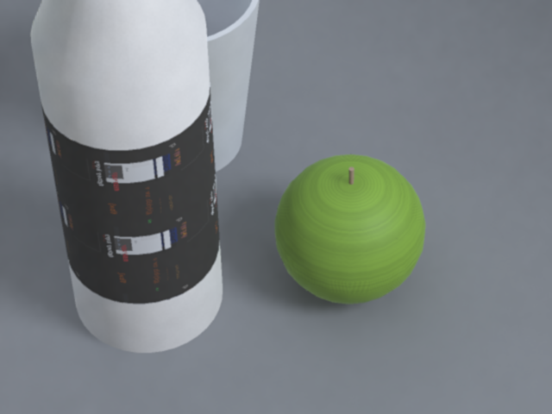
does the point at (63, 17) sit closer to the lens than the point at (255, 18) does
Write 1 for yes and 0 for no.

1

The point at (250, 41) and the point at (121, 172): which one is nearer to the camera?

The point at (121, 172).

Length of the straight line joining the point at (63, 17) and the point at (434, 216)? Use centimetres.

27.9cm.

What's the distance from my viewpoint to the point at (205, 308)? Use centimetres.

85.1cm.

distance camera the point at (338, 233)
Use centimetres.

82.2cm.

